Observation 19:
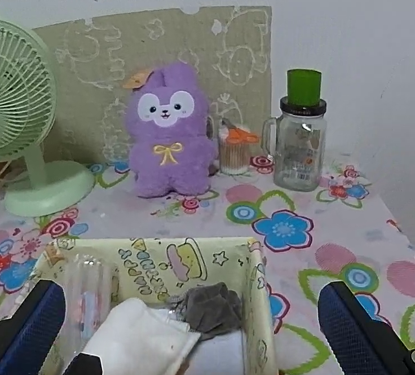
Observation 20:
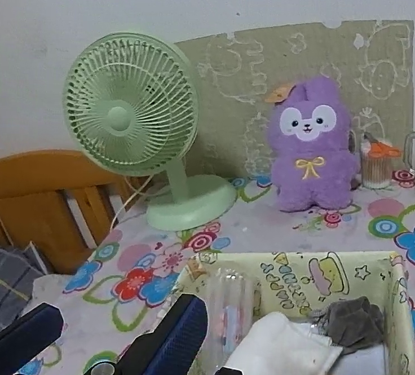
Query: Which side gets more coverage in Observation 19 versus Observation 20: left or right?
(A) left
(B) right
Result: (B)
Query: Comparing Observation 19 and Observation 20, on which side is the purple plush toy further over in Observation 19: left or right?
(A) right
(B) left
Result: (B)
